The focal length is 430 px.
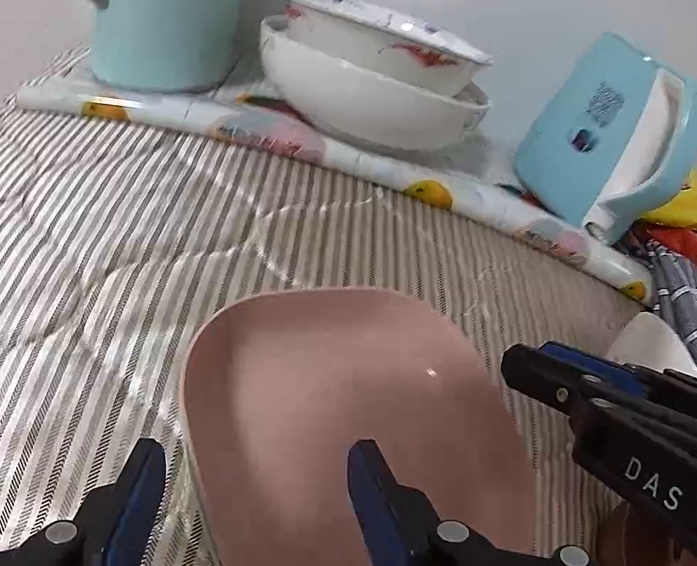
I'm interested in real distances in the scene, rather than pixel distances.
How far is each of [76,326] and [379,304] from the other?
14.4 centimetres

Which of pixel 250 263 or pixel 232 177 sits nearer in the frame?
pixel 250 263

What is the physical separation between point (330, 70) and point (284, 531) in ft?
0.836

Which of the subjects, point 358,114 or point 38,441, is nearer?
point 38,441

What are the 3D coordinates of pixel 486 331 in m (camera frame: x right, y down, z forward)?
(0.089, 0.028, 0.265)

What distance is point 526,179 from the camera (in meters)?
0.406

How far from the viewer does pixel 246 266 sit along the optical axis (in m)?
0.229

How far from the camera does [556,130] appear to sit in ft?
1.197

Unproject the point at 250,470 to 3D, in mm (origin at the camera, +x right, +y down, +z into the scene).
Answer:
(-35, 70, 147)

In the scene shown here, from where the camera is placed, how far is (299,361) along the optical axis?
0.599 ft

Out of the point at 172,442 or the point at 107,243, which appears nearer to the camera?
the point at 172,442

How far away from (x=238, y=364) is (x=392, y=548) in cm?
10.7

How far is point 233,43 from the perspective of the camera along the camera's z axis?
0.334m

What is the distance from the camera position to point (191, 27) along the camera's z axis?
27.9 centimetres

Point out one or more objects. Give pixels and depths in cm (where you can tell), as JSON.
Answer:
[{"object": "bat-patterned bowl", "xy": [375, 35], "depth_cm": 24.8}, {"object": "larger white bowl", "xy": [369, 105], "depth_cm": 26.8}, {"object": "pink square plate", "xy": [310, 425], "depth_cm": 17.0}, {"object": "light blue kettle", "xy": [614, 132]}]

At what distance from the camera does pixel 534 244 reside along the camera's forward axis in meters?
0.340

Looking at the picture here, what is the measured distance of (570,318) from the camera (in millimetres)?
314
